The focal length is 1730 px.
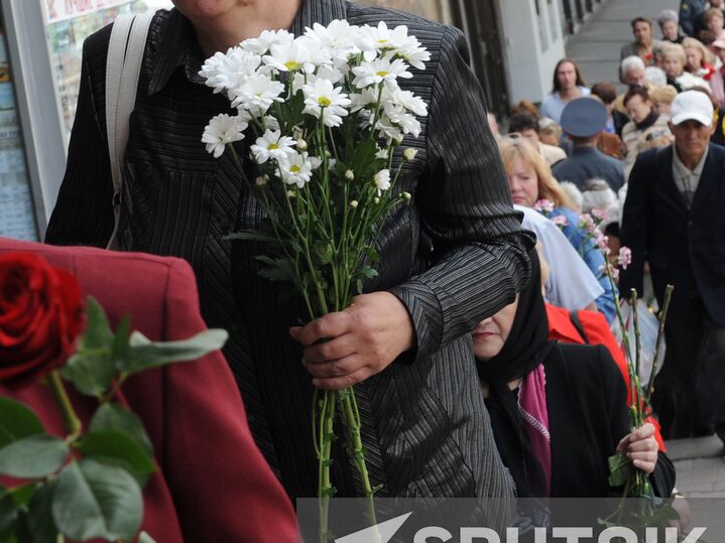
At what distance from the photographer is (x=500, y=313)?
3542 mm

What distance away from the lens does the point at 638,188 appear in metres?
9.24

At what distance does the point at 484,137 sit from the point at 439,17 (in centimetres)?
1646

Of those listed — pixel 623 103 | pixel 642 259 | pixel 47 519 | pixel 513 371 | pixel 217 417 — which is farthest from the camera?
pixel 623 103

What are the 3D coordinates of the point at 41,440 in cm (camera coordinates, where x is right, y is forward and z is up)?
(-25, 134, -13)

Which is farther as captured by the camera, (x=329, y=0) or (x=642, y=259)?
(x=642, y=259)

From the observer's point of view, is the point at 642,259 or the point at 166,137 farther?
the point at 642,259

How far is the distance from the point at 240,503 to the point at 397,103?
904mm

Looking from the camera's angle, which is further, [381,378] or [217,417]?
[381,378]

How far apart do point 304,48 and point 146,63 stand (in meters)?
0.47

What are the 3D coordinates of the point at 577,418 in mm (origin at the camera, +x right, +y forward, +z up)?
(477, 3911, -327)

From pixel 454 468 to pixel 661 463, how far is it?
1232 mm

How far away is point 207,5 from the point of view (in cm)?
281

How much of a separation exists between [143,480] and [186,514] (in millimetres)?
477

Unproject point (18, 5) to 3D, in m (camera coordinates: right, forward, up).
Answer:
(-1.21, 6.01, 0.94)

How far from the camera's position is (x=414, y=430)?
9.31ft

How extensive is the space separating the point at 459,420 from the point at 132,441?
162 centimetres

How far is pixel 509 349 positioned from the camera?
359cm

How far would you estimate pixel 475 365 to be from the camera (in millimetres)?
3239

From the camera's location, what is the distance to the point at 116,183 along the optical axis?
9.46 feet

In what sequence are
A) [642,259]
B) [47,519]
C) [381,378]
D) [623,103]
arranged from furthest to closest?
[623,103]
[642,259]
[381,378]
[47,519]

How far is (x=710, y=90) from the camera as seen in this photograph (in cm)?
1384

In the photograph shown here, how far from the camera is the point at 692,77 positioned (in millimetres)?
12667
